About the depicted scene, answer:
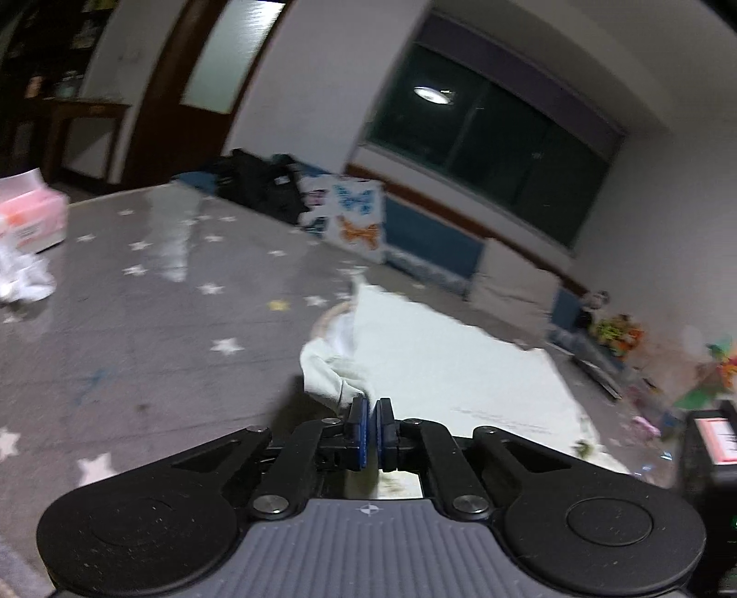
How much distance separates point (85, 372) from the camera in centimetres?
17.3

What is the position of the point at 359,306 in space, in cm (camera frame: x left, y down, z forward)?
(1.7, -2.2, 45.6)

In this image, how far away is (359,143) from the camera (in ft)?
7.25

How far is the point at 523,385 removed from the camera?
18.42 inches

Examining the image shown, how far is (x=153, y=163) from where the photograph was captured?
2.01 m

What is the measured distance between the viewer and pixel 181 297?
11.82 inches

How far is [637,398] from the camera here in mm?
1313

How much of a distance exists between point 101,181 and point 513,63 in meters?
3.44

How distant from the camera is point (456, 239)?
1960mm

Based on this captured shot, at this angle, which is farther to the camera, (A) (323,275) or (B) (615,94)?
(B) (615,94)

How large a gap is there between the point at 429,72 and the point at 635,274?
2.19m

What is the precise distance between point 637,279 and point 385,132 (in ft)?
7.21

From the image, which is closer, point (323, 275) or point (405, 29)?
point (323, 275)

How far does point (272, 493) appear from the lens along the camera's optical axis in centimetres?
6.3

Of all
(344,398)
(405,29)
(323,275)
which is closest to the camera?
(344,398)

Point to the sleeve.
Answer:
(329, 375)

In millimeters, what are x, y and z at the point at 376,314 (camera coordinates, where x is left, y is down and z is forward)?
(-5, -12, 467)

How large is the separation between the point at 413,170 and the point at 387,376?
7.929 feet
